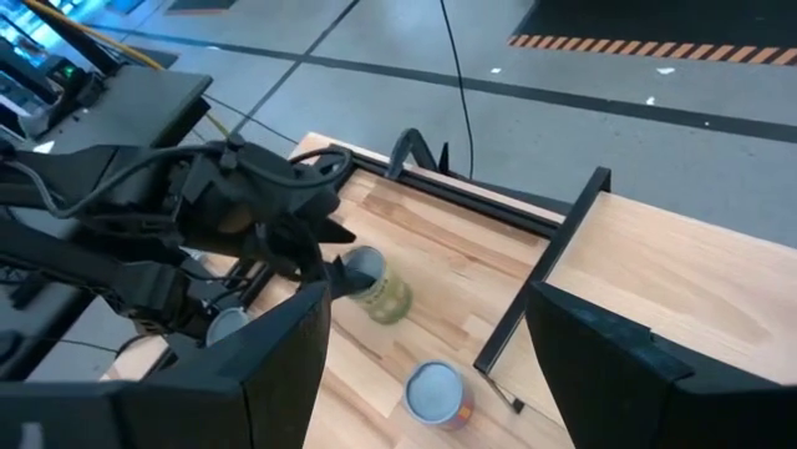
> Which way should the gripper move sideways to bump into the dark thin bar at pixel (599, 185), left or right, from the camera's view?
right
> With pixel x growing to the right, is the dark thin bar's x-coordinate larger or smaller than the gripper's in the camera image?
larger
